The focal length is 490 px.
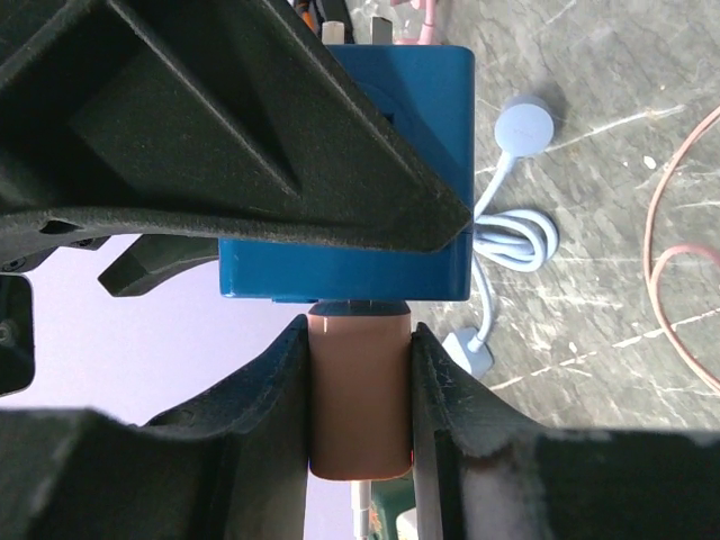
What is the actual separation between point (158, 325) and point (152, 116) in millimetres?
655

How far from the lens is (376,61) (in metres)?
0.11

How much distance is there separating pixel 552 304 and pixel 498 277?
0.07 metres

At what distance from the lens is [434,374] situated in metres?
0.10

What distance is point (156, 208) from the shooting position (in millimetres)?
105

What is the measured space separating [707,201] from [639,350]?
0.10 m

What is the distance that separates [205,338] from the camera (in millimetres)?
717

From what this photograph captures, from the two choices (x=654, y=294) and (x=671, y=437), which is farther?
(x=654, y=294)

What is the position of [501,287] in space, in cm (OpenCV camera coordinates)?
(12.0, 1.5, 40.7)

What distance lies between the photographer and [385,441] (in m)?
0.12

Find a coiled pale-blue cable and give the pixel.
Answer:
(514,231)

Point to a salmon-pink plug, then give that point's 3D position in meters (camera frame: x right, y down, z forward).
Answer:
(361, 394), at (0.001, 0.030, 0.116)

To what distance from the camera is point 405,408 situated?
0.12 m

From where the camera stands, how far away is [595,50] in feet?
0.88

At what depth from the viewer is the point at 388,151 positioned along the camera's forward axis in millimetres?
101

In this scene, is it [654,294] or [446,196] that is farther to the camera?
[654,294]

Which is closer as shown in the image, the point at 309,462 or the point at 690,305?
the point at 309,462

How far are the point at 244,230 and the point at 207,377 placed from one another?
0.65m

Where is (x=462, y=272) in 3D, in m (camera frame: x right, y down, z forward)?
(0.024, 0.001, 0.111)
